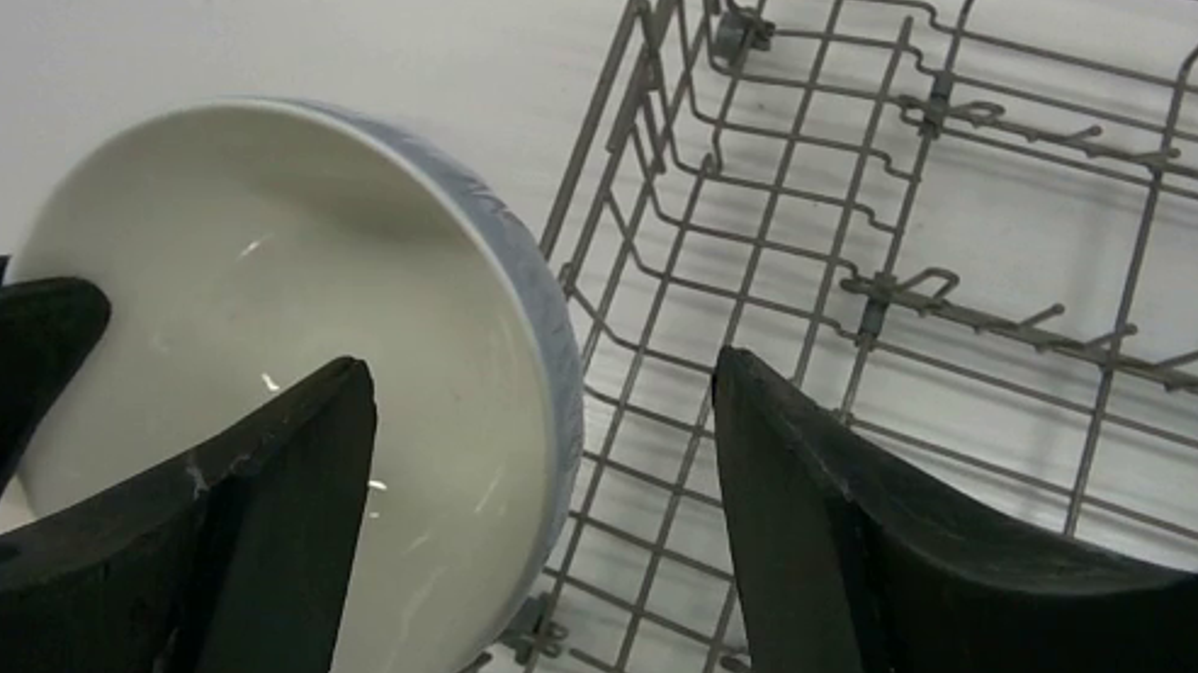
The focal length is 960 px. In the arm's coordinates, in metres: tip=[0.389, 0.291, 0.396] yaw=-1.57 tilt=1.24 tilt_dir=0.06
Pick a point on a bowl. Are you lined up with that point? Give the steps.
Bowl: at (256, 314)
Where the gripper would land, going straight down: (564, 396)
Offset right in the image ≈ -0.078 m
Offset up in the image ≈ 0.030 m
Image right, in the arm's axes = (cos(yaw), sin(yaw)) = (cos(-1.57), sin(-1.57)) = (0.001, -1.000)
Image up, in the arm's axes = (-sin(yaw), cos(yaw)) = (1.000, 0.001)
Move = offset right * image right + offset up * image up = -0.078 * (0.001, -1.000) + 0.030 * (1.000, 0.001) = (0.030, 0.078) m
New position = tip + move = (0.389, 0.291) + (0.030, 0.078) = (0.419, 0.369) m
Length of the move = sqrt(0.030^2 + 0.078^2) = 0.084 m
Lined up (within 0.02 m)? 0.084 >= 0.02, so no
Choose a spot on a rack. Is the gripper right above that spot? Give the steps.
Rack: at (961, 144)
Where the gripper would land, going straight down: (564, 396)
Offset right in the image ≈ 0.149 m
Offset up in the image ≈ 0.188 m
Image right, in the arm's axes = (cos(yaw), sin(yaw)) = (cos(-1.57), sin(-1.57)) = (0.001, -1.000)
Image up, in the arm's axes = (-sin(yaw), cos(yaw)) = (1.000, 0.001)
Move = offset right * image right + offset up * image up = 0.149 * (0.001, -1.000) + 0.188 * (1.000, 0.001) = (0.188, -0.149) m
New position = tip + move = (0.389, 0.291) + (0.188, -0.149) = (0.577, 0.142) m
Length of the move = sqrt(0.188^2 + (-0.149)^2) = 0.240 m
Lined up (within 0.02 m)? 0.240 >= 0.02, so no
